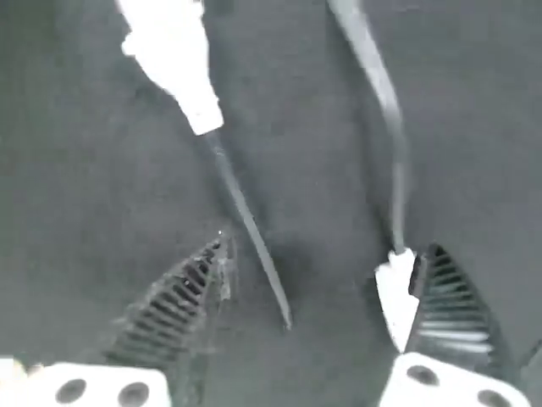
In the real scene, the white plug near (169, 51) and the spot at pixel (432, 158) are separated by 0.126 meters, point to point.
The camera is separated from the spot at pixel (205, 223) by 0.188 meters.
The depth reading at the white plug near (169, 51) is 0.151 meters.
